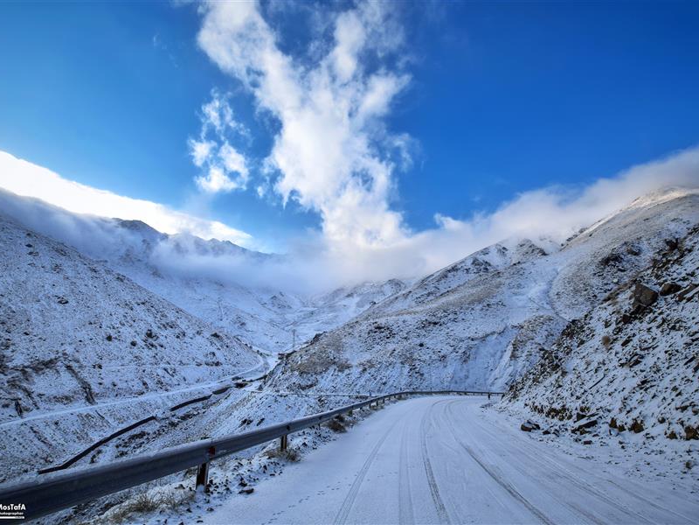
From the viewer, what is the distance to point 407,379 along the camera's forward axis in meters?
49.0

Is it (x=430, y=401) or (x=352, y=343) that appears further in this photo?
(x=352, y=343)

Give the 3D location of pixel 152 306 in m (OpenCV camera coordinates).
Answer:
(-41.48, 9.42, 73.42)

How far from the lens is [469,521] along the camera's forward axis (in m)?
4.62

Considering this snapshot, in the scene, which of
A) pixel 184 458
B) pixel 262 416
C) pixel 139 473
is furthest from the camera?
pixel 262 416

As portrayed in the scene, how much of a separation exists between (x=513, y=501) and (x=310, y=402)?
1074 inches

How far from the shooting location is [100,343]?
172 ft

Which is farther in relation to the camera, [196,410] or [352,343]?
[352,343]

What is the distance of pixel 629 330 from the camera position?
1480 cm

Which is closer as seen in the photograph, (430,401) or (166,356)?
(430,401)

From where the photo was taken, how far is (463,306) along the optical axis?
222ft

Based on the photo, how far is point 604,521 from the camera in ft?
15.4

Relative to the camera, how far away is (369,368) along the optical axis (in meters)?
51.2

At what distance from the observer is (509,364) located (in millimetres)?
47863

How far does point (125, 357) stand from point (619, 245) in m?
102

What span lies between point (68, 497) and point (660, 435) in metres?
12.3

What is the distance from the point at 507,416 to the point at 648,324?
779 centimetres

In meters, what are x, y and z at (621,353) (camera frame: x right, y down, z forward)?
(11.21, 3.77, 13.73)

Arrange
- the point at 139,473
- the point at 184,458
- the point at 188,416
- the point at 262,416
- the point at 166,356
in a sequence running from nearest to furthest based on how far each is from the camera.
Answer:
the point at 139,473, the point at 184,458, the point at 262,416, the point at 188,416, the point at 166,356

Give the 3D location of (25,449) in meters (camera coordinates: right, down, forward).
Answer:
(-27.24, 15.78, 29.58)

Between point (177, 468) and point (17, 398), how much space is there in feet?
143

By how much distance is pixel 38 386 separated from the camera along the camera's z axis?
127 feet

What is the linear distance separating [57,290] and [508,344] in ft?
241
